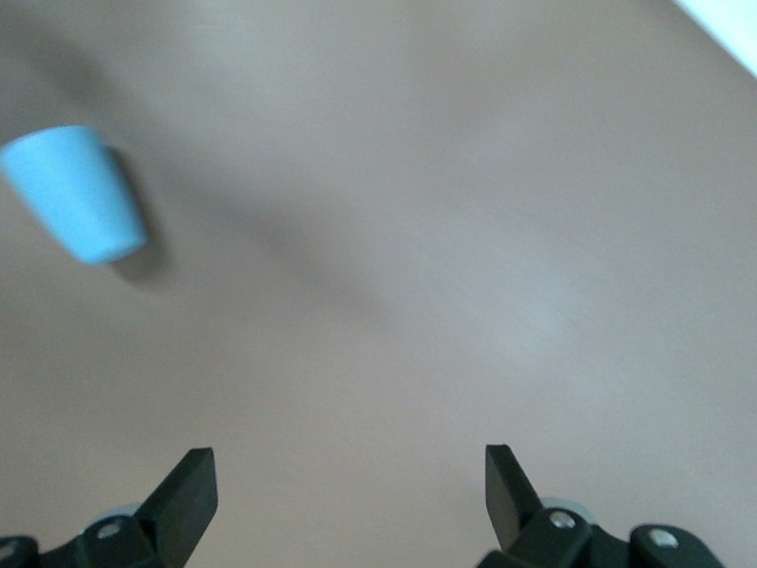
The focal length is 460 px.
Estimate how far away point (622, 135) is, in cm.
42.0
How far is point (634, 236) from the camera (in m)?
0.430
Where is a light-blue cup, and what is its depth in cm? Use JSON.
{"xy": [62, 170], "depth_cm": 37.1}
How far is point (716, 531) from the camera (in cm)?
45.9
